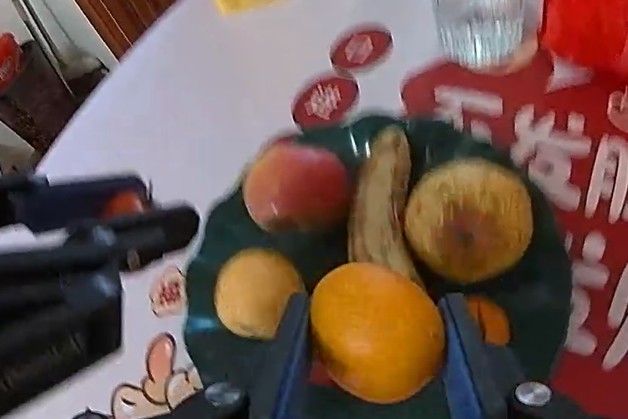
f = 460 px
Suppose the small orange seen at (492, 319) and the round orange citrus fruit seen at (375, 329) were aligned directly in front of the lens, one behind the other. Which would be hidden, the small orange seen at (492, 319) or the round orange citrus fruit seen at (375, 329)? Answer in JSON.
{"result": "the small orange"}
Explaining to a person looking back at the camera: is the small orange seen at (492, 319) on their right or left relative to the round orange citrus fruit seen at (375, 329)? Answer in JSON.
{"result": "left"}
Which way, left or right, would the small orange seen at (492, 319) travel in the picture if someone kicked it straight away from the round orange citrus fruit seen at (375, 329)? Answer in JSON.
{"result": "right"}
